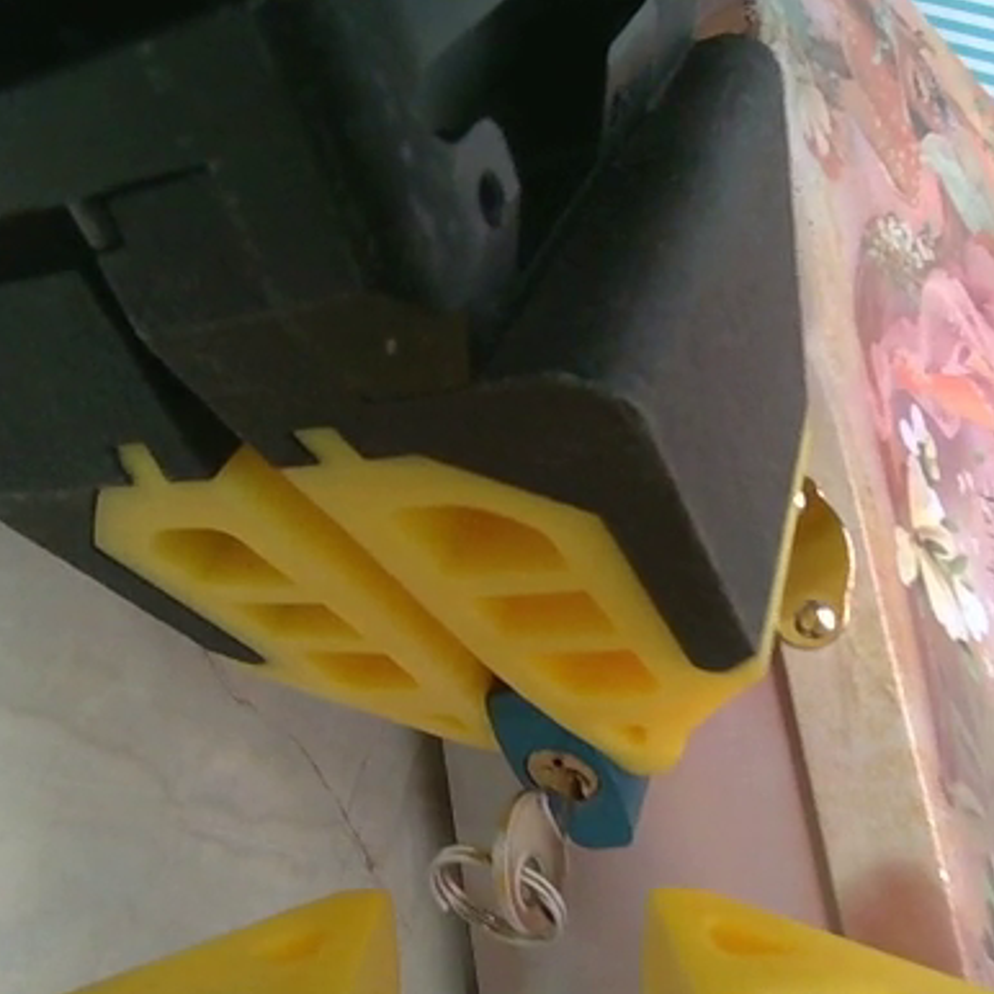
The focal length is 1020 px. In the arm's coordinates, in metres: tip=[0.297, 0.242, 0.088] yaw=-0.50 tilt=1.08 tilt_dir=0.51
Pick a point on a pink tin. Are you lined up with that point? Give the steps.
Pink tin: at (979, 585)
Going straight down, the gripper lands at: (152, 955)
Offset right in the image ~ 0.087 m
Offset up in the image ~ 0.053 m
Image right, in the arm's axes = (cos(yaw), sin(yaw)) = (cos(-0.50), sin(-0.50)) = (0.878, -0.479)
Image up, in the arm's axes = (-sin(yaw), cos(yaw)) = (0.479, 0.878)
Move = offset right * image right + offset up * image up = 0.087 * (0.878, -0.479) + 0.053 * (0.479, 0.878) = (0.102, 0.005) m
Goal = tip + move = (0.297, 0.242) + (0.102, 0.005) = (0.399, 0.247) m
Distance to move = sqrt(0.102**2 + 0.005**2) = 0.102 m
Lined up (within 0.02 m)? 0.102 >= 0.02, so no
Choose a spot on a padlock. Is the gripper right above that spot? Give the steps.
Padlock: at (567, 791)
Going straight down, the gripper lands at: (152, 955)
Offset right in the image ~ 0.009 m
Offset up in the image ~ 0.015 m
Image right, in the arm's axes = (cos(yaw), sin(yaw)) = (cos(-0.50), sin(-0.50)) = (0.878, -0.479)
Image up, in the arm's axes = (-sin(yaw), cos(yaw)) = (0.479, 0.878)
Move = offset right * image right + offset up * image up = 0.009 * (0.878, -0.479) + 0.015 * (0.479, 0.878) = (0.015, 0.009) m
Goal = tip + move = (0.297, 0.242) + (0.015, 0.009) = (0.312, 0.251) m
Distance to move = sqrt(0.015**2 + 0.009**2) = 0.017 m
Lined up (within 0.02 m)? 0.017 < 0.02, so yes
